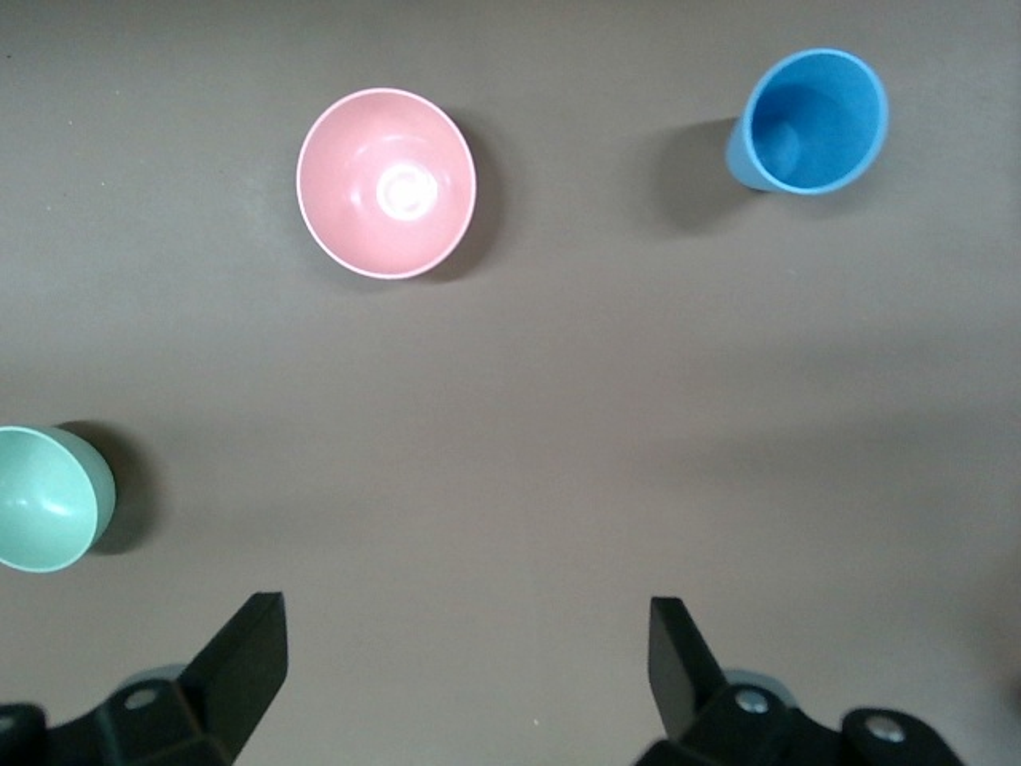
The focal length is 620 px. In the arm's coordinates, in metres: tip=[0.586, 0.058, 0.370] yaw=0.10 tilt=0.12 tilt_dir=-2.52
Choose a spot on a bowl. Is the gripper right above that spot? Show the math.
Bowl: at (385, 160)
Going straight down, the gripper lands at: (542, 379)
Offset right in the image ≈ -0.126 m
Offset up in the image ≈ 0.180 m
Image right, in the arm's axes = (cos(yaw), sin(yaw)) = (cos(0.10), sin(0.10)) = (0.995, 0.100)
Image up, in the arm's axes = (-sin(yaw), cos(yaw)) = (-0.100, 0.995)
Move = offset right * image right + offset up * image up = -0.126 * (0.995, 0.100) + 0.180 * (-0.100, 0.995) = (-0.143, 0.166) m
New position = tip + move = (0.586, 0.058) + (-0.143, 0.166) = (0.443, 0.224) m
Length of the move = sqrt((-0.143)^2 + 0.166^2) = 0.219 m
Lined up (within 0.02 m)? 0.219 >= 0.02, so no
